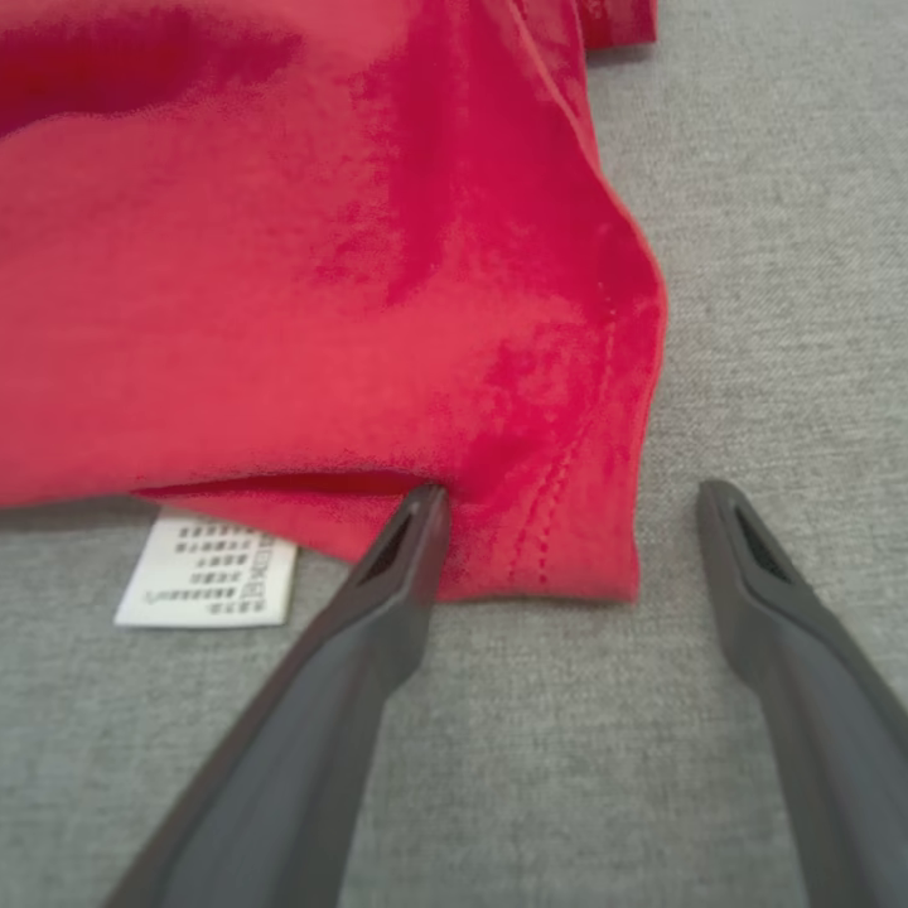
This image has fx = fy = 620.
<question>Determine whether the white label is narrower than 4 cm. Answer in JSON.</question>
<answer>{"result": true}</answer>
